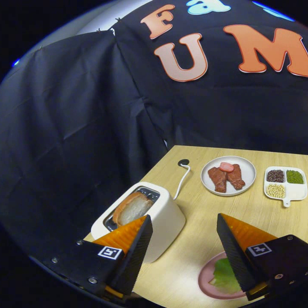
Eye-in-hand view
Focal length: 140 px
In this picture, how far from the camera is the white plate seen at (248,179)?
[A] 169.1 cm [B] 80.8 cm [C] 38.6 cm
[C] 38.6 cm

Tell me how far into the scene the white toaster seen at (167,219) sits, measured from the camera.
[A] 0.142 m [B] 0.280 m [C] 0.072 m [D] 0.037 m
[B] 0.280 m

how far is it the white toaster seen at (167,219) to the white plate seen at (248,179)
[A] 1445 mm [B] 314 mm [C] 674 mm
[B] 314 mm

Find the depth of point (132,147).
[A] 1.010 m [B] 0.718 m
[A] 1.010 m

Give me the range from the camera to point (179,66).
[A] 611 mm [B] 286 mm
[A] 611 mm

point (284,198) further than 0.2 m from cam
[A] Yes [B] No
[A] Yes

